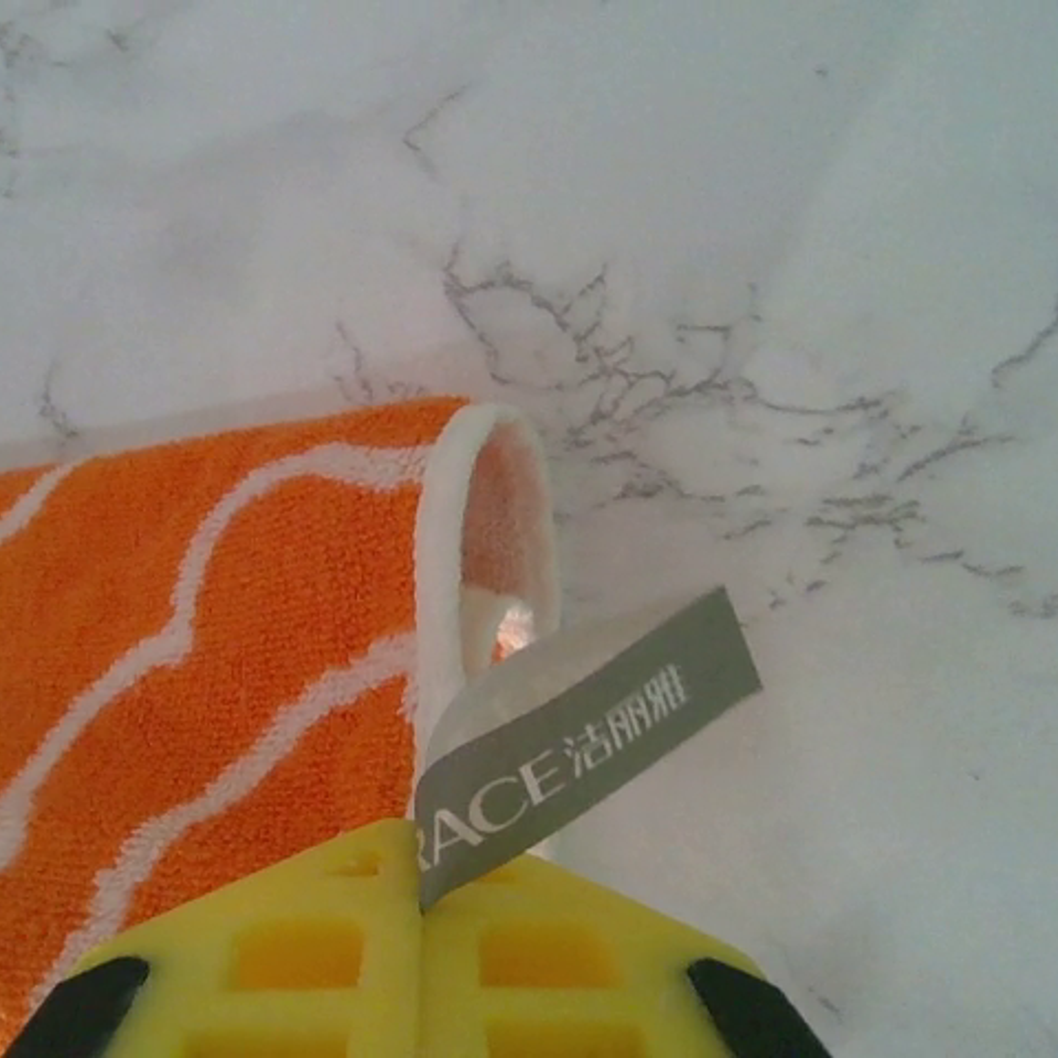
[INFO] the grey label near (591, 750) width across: 14mm
